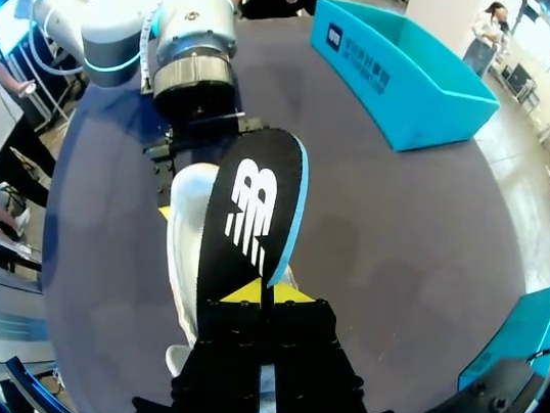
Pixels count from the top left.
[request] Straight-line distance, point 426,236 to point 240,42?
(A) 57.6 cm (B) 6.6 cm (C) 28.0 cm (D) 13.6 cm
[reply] A
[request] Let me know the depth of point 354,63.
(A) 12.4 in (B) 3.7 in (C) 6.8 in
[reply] A
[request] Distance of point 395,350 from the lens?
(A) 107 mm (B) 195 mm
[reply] B
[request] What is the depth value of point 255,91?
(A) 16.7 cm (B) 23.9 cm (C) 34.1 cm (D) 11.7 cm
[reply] C
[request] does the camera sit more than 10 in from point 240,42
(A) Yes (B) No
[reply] A
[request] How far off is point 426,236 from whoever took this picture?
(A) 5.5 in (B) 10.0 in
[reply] B
